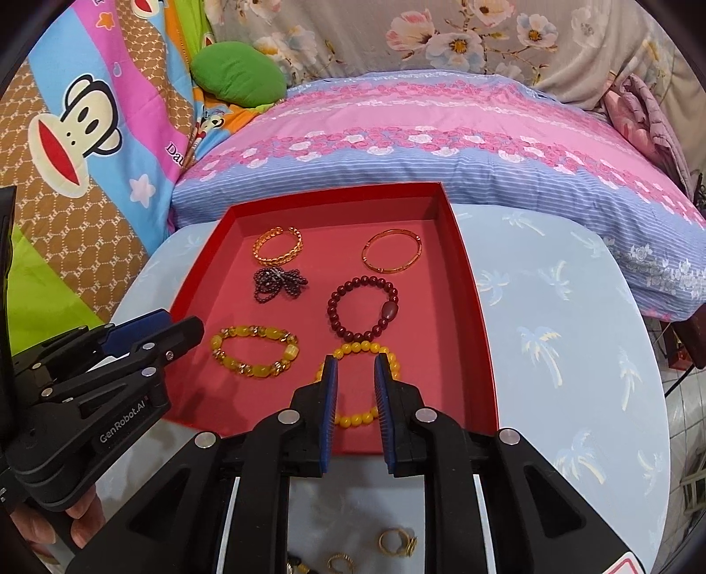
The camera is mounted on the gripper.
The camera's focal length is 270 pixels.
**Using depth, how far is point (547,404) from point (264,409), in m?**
0.209 m

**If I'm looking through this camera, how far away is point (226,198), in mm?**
387 mm

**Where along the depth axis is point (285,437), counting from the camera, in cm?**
7.0 cm

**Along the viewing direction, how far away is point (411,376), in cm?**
18.5 cm

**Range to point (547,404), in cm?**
15.0 cm

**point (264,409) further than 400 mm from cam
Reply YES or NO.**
NO

